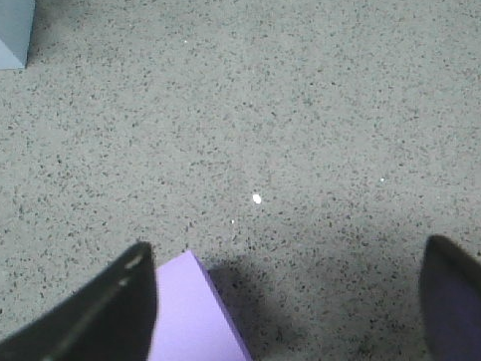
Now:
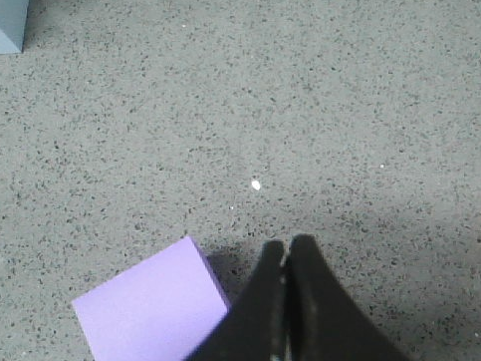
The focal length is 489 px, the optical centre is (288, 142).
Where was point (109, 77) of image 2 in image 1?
[111, 92]
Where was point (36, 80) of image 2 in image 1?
[39, 95]
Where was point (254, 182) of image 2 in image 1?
[255, 196]
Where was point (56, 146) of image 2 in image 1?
[58, 160]
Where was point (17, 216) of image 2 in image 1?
[19, 230]
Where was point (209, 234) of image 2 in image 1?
[210, 248]
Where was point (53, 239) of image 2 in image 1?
[54, 253]
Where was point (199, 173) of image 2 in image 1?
[200, 186]
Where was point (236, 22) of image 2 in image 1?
[237, 38]
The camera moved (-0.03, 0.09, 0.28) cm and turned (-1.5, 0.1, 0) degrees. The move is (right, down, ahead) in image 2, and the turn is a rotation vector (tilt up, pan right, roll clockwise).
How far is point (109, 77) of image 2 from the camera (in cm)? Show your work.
Match in image 1: (111, 92)
Lens distortion: small
Without the rotation = (111, 92) rotated by (1.5, -0.1, 0) degrees = (109, 79)
Disparity in y = 79 - 77 = 2 px, too small to triangulate
Depth by eye ≈ 34.5 cm
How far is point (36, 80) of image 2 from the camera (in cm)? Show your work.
Match in image 1: (39, 95)
Lens distortion: small
Without the rotation = (39, 95) rotated by (1.5, -0.1, 0) degrees = (37, 82)
Disparity in y = 82 - 80 = 2 px, too small to triangulate
Depth by eye ≈ 34.2 cm
